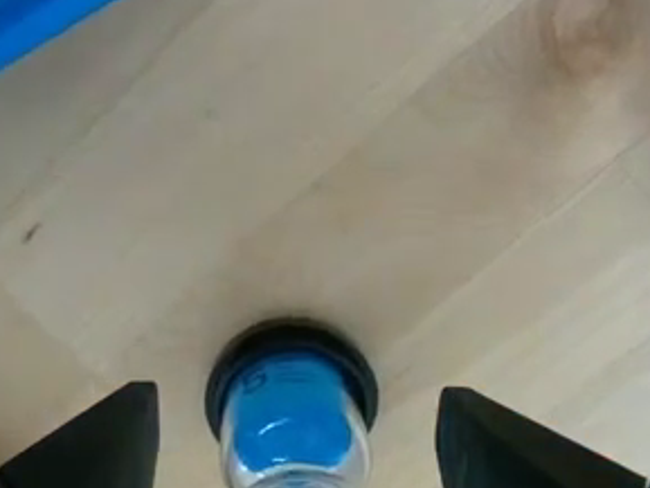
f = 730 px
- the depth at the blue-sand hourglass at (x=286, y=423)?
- 15.8 centimetres.
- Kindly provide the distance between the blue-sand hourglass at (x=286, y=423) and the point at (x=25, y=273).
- 7.9 centimetres.
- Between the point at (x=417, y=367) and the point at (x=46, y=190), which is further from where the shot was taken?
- The point at (x=417, y=367).
